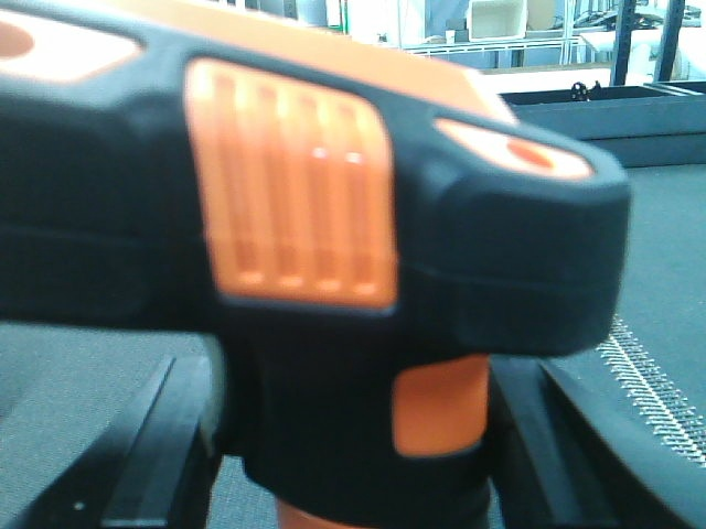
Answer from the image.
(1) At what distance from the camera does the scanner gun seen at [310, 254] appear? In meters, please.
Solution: 0.055 m
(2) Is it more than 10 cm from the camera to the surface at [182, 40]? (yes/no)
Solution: no
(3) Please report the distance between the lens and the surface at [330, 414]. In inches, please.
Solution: 2.9 in
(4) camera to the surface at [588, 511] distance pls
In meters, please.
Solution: 0.070 m
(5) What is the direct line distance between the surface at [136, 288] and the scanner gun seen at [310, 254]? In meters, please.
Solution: 0.017 m
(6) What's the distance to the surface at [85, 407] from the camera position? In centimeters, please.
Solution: 31.7 cm
